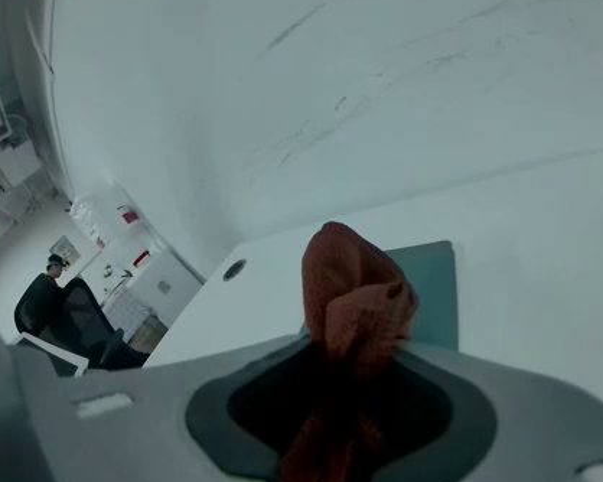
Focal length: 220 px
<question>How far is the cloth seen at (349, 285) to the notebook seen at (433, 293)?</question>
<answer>11.2 cm</answer>
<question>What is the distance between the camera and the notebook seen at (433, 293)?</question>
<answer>17.0 cm</answer>
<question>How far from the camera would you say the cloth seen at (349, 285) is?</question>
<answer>11.0 cm</answer>
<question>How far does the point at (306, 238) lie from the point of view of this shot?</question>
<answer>43.3 cm</answer>
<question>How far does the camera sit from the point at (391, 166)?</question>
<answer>31.8 cm</answer>
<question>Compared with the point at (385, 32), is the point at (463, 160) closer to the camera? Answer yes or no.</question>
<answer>No</answer>
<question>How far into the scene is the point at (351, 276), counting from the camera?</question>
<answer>11.0 cm</answer>
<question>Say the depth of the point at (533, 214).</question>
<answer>15.7 cm</answer>
